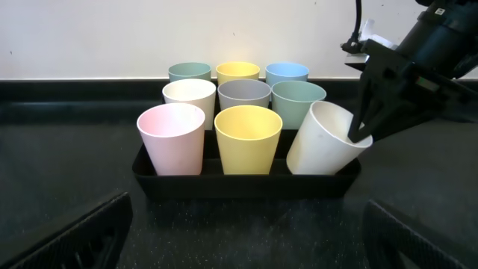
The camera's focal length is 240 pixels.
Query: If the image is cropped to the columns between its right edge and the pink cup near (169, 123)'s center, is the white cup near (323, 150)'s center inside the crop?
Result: yes
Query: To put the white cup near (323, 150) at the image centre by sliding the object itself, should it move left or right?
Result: left
